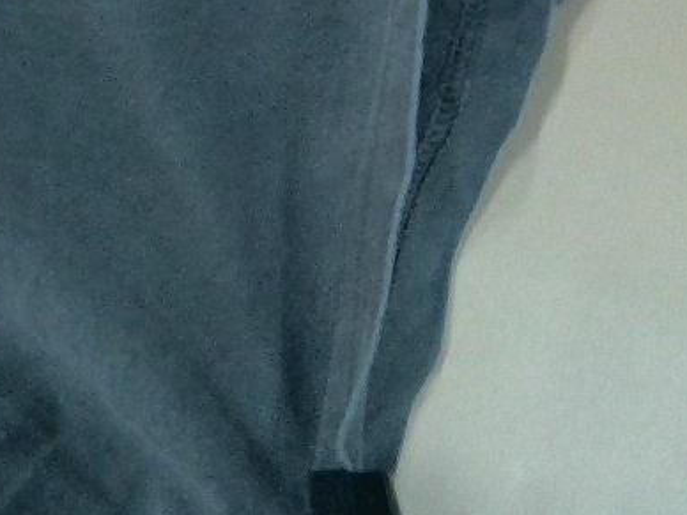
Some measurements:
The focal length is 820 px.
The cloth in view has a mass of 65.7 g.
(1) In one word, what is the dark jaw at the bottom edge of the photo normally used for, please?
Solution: Gripping
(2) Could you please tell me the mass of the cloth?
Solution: 65.7 g
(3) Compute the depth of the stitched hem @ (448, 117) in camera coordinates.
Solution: Approx. 205 millimeters.
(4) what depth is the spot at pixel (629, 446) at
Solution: Approx. 212 millimeters.
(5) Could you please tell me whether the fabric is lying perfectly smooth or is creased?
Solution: Creased
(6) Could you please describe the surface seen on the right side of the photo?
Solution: A plain, pale cream surface
